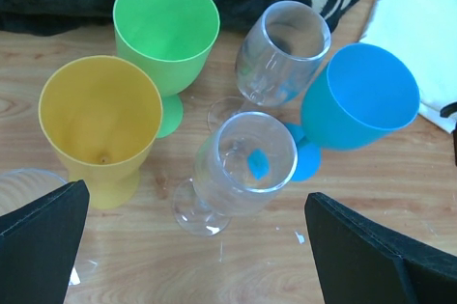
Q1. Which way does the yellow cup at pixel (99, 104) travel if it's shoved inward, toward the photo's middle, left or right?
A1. Right.

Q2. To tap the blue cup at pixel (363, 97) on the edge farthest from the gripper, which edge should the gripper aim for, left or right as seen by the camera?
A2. Right.

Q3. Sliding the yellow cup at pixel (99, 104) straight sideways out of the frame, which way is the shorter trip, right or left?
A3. Left.

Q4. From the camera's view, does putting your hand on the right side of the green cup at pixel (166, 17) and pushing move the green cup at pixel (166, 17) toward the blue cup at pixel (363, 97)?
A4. No.

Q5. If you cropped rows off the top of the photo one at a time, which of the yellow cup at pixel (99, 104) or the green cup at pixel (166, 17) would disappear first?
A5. The green cup.

